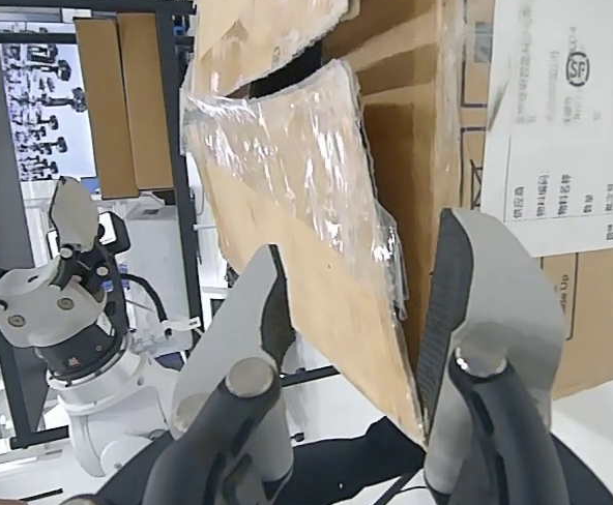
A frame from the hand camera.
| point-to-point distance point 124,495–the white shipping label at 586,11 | 6.2 in |
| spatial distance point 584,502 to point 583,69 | 4.7 in |
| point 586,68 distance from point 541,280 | 3.3 in |
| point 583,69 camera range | 5.2 in |
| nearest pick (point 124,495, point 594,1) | Point 124,495 |
